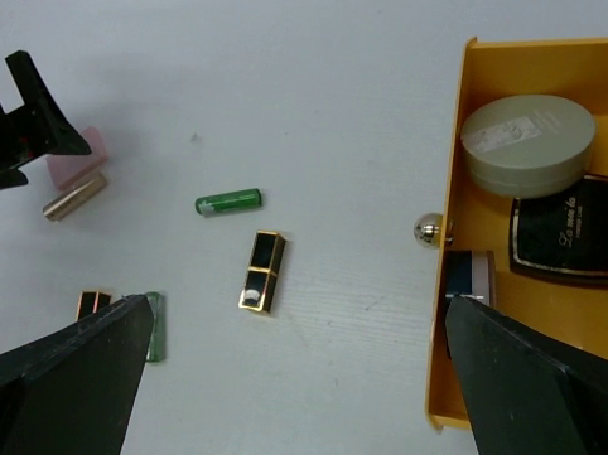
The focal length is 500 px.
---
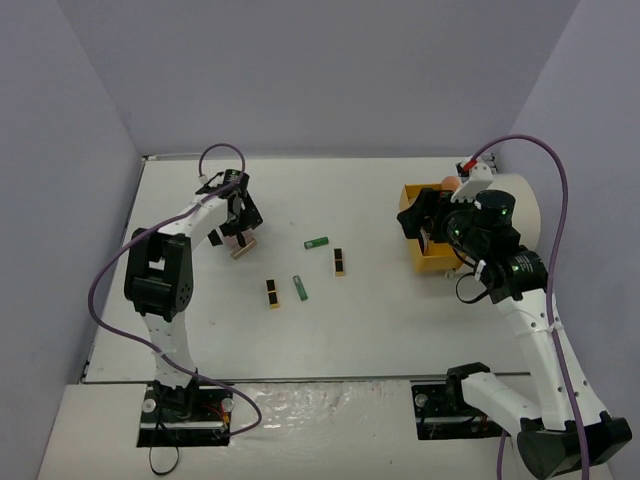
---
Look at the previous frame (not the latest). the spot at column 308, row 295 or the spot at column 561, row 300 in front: The spot at column 561, row 300.
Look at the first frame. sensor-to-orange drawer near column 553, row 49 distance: 28.8 cm.
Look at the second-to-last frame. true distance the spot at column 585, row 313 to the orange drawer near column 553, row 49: 15.7 cm.
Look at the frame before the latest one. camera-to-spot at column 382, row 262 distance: 44.4 cm.
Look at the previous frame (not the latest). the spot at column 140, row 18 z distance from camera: 64.6 cm.
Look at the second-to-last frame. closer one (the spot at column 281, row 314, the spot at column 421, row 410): The spot at column 421, row 410.
